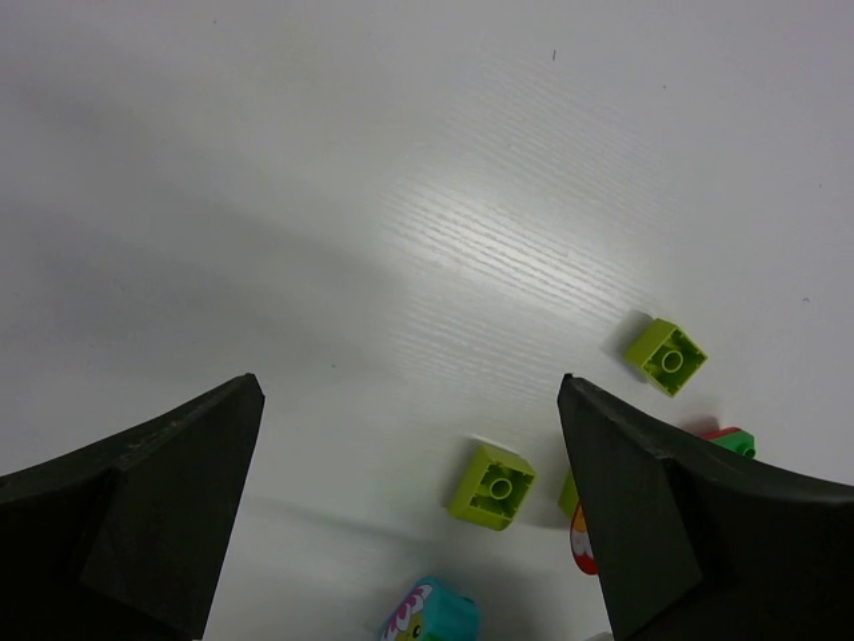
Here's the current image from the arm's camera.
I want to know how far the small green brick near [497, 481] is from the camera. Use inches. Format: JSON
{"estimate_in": 11.8}
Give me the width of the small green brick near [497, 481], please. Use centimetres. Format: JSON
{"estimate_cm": 3.6}
